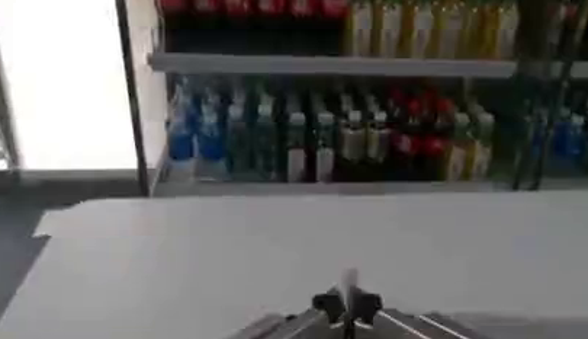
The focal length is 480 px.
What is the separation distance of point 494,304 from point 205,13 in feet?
3.10

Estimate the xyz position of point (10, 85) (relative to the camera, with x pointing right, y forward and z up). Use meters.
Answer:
(-0.993, 1.731, 0.295)

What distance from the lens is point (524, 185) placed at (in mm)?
1242

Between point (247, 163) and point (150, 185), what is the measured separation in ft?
0.83

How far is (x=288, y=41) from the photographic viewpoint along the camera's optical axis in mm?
1144

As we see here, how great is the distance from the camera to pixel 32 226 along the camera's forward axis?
172.1cm

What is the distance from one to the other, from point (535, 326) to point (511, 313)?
0.02 meters

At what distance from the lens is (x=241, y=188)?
1.22 metres

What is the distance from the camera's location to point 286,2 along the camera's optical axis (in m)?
1.08

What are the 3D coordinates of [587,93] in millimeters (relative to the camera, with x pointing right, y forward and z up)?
(871, 1381, 224)

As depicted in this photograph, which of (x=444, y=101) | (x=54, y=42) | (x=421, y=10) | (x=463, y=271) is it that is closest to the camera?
(x=463, y=271)

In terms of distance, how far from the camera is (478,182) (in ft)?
4.23

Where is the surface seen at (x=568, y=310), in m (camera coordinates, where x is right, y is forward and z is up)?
(0.187, 0.313, -0.096)

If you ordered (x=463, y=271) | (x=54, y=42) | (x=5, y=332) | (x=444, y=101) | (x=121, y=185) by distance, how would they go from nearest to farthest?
(x=5, y=332) → (x=463, y=271) → (x=444, y=101) → (x=54, y=42) → (x=121, y=185)

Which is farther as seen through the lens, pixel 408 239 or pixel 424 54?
pixel 424 54

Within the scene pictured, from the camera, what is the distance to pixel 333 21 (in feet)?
3.66

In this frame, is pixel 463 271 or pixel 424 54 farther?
pixel 424 54

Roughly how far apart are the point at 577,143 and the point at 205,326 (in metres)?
1.29

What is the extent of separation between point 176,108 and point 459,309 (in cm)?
104.0

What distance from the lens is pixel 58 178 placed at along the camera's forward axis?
6.195ft

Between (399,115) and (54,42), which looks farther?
(54,42)

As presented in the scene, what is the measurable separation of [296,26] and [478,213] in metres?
0.81

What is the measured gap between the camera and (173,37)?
1123 millimetres
